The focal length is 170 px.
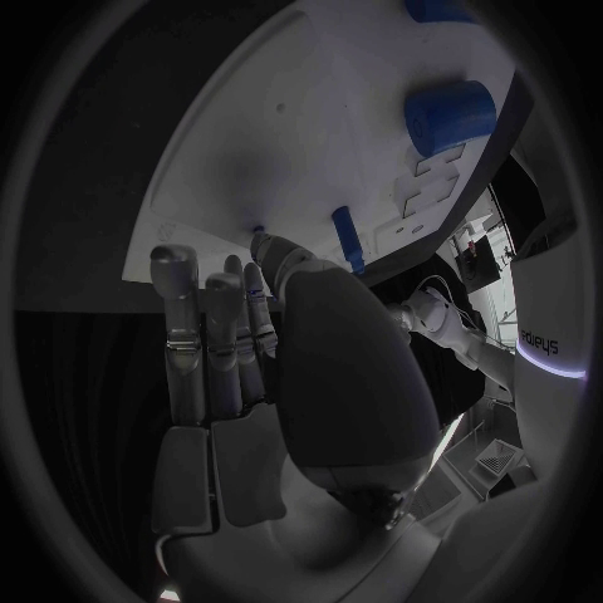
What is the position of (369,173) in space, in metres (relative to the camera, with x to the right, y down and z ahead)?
(0.063, -0.087, 0.121)

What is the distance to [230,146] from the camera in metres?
0.064

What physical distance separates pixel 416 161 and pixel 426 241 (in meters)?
0.352

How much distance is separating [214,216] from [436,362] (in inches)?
61.86

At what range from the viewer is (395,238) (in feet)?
0.825

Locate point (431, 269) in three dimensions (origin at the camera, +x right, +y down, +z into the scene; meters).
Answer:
(1.109, -0.208, 1.125)

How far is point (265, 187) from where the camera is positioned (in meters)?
0.095

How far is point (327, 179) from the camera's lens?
0.103 meters

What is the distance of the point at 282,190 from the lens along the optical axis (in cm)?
10.1

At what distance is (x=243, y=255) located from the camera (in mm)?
174

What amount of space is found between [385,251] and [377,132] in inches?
10.24

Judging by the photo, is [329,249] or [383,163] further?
[329,249]

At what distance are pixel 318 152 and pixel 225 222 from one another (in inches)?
2.80

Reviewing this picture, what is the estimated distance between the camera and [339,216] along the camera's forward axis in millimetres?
136

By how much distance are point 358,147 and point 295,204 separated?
57 mm

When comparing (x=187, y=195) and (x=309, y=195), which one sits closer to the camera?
(x=187, y=195)

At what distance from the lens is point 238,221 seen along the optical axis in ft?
0.369

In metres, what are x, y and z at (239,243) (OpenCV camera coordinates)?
(-0.048, -0.039, 0.135)

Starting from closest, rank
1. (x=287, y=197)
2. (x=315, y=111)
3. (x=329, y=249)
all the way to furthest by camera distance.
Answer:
(x=315, y=111) < (x=287, y=197) < (x=329, y=249)

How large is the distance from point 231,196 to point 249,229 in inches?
1.31

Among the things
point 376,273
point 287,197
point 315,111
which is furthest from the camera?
point 376,273

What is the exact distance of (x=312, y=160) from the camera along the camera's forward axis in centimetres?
8.7

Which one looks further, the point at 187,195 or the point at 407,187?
the point at 407,187
